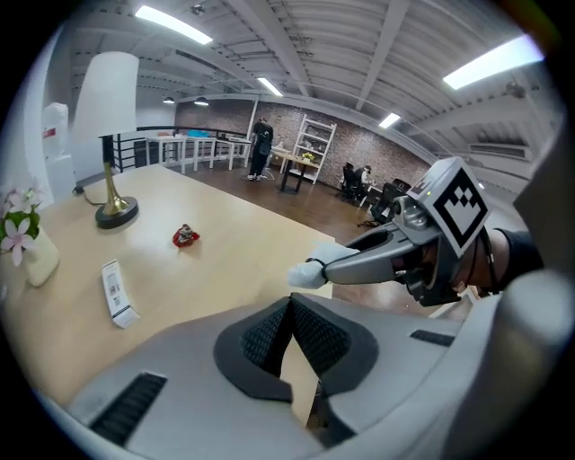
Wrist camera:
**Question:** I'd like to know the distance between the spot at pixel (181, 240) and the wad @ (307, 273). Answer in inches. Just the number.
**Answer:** 10.2

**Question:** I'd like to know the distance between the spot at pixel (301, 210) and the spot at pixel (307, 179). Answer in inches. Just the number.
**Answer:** 96.6

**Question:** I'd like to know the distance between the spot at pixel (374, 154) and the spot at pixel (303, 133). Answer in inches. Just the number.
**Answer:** 95.9

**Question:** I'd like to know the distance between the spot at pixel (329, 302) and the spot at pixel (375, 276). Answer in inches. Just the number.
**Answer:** 2.5

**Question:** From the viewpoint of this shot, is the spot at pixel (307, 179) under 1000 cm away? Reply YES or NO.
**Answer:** YES

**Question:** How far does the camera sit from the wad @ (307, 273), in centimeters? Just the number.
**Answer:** 15.1

